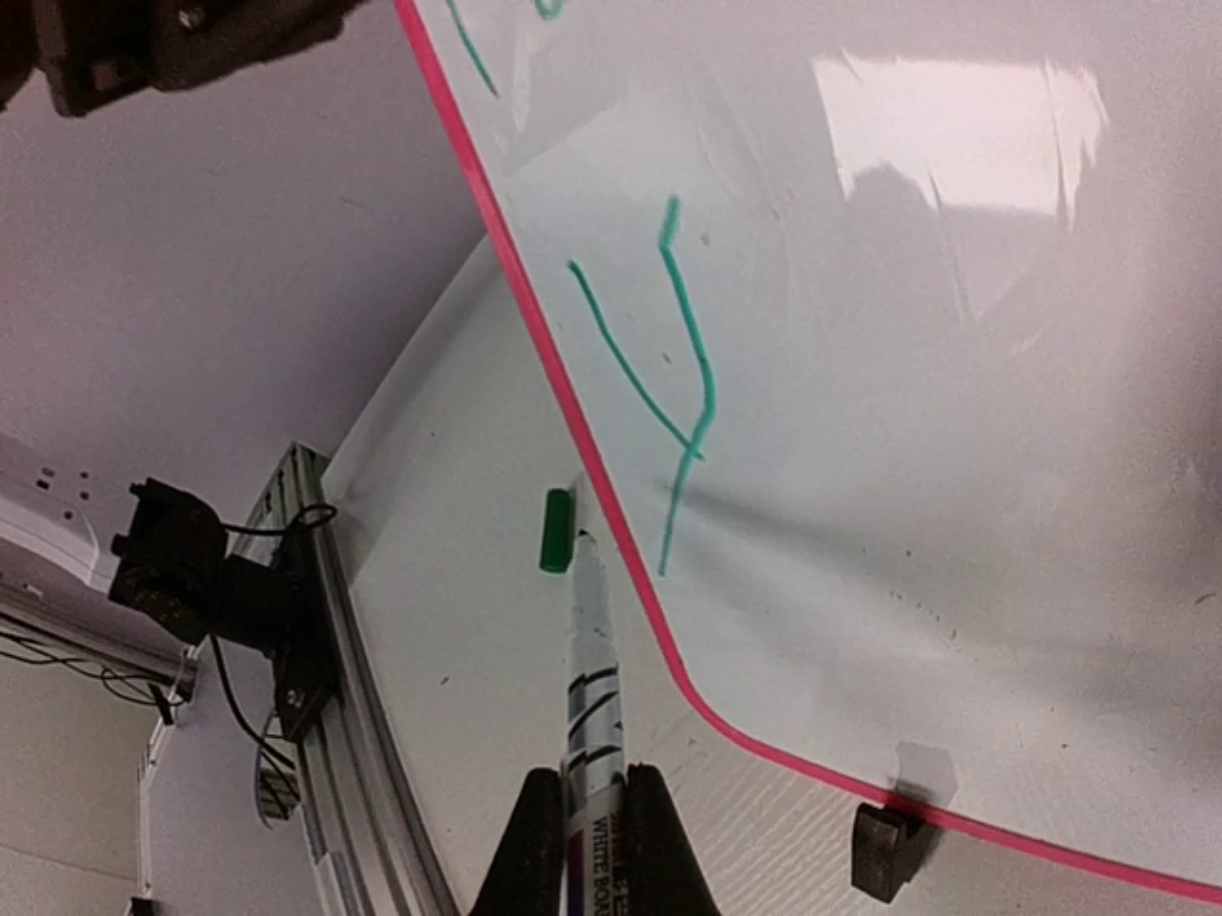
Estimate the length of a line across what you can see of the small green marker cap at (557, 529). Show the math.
Physical size ≈ 4.2 cm
Edges: (557, 489), (557, 573)
Size in pixels = 573 − 489 = 84 px
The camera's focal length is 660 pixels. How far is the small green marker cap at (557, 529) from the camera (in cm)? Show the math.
Depth = focal length × physical size / size in pixels = 660 × 4.2 / 84 = 33.0 cm
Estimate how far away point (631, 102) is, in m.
0.100
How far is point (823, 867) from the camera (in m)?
0.165
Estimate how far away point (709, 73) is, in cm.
8.9
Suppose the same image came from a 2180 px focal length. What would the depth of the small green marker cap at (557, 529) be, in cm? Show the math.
Depth = focal length × physical size / size in pixels = 2180 × 4.2 / 84 = 109.0 cm
